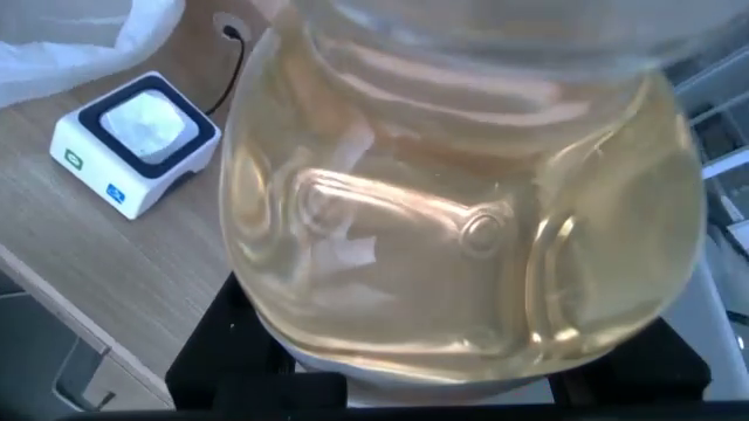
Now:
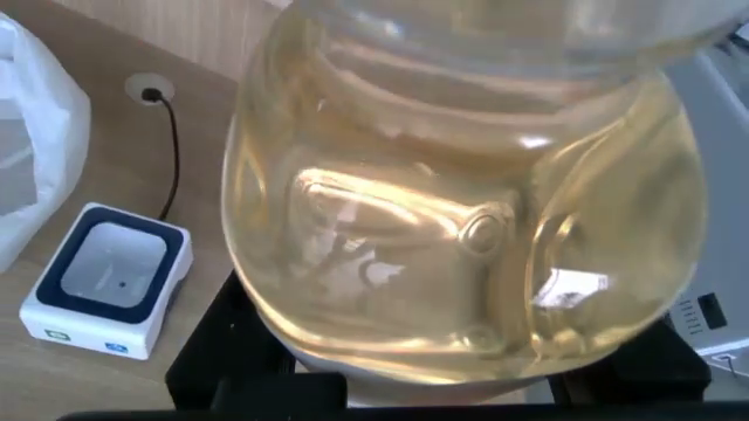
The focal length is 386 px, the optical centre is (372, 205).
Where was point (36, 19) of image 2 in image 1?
out of view
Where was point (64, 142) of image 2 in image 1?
[157, 19]
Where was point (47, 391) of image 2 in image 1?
[38, 202]
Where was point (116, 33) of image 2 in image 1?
out of view
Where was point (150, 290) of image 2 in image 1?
[168, 160]
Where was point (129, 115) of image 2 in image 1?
[207, 37]
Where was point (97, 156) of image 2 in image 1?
[168, 52]
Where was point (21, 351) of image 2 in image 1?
[35, 161]
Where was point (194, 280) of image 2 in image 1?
[200, 181]
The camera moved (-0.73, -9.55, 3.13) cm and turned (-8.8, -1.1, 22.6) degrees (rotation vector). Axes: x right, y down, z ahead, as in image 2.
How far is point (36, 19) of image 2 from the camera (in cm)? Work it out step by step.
Match in image 1: out of view, so can't triangulate
Depth by eye ≈ 48.9 cm
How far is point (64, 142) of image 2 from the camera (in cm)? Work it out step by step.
Match in image 1: (157, 19)
Lens distortion: small
Corrected for the turn = (157, 19) rotated by (8.8, 1.1, -22.6) degrees = (82, 50)
Disparity in y = 50 − 142 = -92 px
Pixels from centre = 50 − 205 = -155 px
Depth = (focal length × move down − pixels from centre × move ahead) / disparity = (386 × (-9.55) − (-155) × 3.13) / (-92) = (-3686.3 − (-485.15)) / (-92) = -3201.15 / (-92) = 34.8 cm
